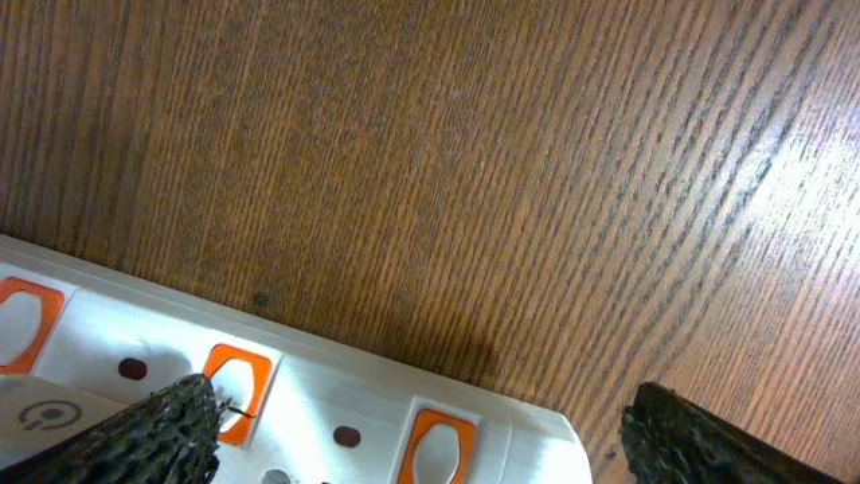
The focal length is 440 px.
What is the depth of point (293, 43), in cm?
12.2
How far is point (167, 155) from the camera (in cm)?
12.6
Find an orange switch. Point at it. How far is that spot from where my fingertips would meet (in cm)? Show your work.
Where the fingertips would meet: at (425, 400), depth ~ 9.5 cm
Orange switch: at (437, 456), depth ~ 10.9 cm
Forward = object depth - fingertip depth = 10.9 - 9.5 = 1.4 cm
Right of the fingertips ~ 0.3 cm
Down from the fingertips ~ 1.9 cm
Straight-line distance = sqrt(forward**2 + right**2 + down**2) = sqrt(1.4**2 + 0.3**2 + 1.9**2) = 2.4 cm
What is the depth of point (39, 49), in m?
0.124
